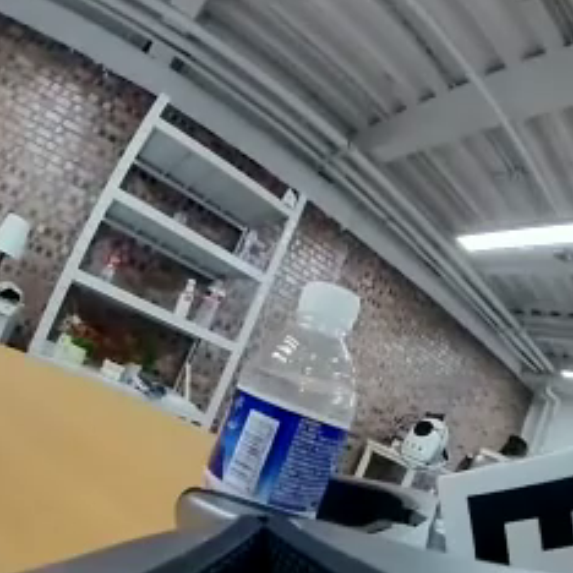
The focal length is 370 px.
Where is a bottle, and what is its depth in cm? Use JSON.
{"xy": [290, 417], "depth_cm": 16.6}
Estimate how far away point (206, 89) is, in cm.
239.6
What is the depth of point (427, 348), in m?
3.82
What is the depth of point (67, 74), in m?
1.95
